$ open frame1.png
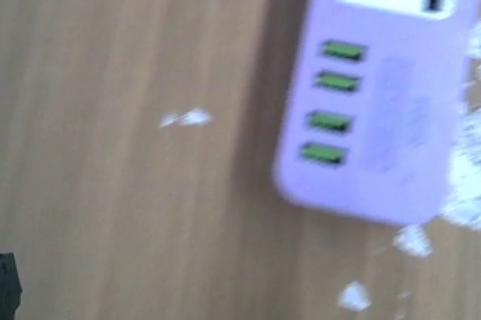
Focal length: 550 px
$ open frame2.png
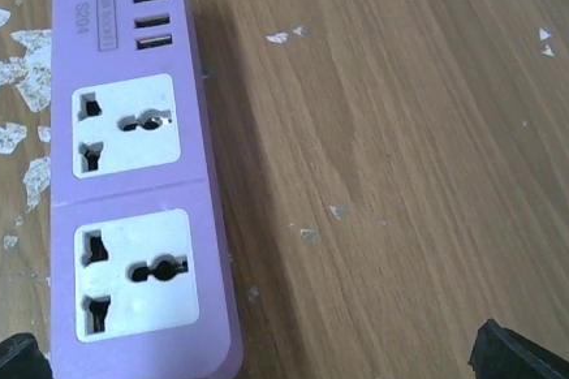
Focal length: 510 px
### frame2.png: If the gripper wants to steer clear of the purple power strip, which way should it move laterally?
right

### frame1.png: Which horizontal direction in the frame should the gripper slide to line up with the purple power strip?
right

